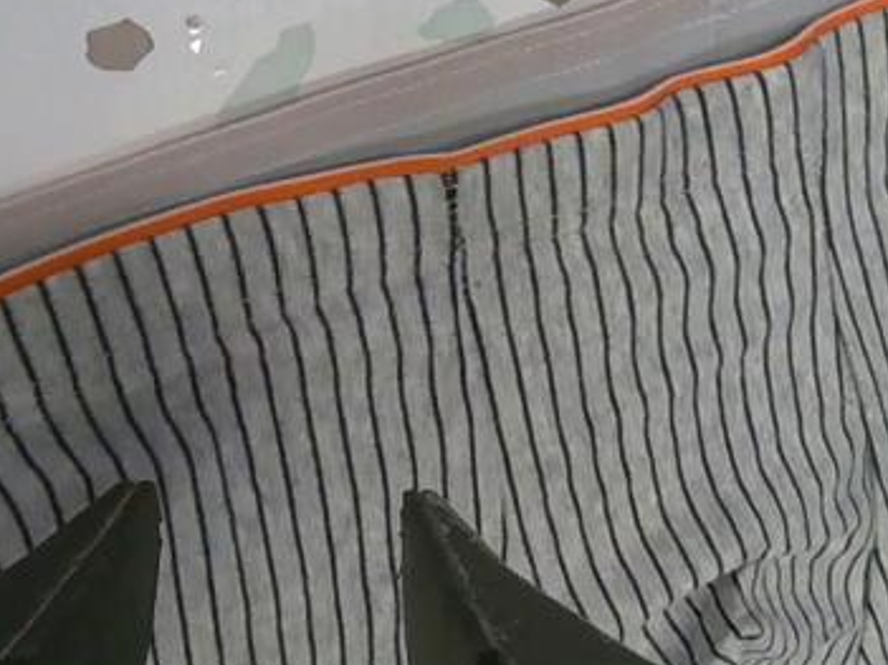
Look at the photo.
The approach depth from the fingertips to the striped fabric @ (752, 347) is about 6.5 cm.
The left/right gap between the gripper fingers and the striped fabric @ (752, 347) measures 10.3 cm to the right.
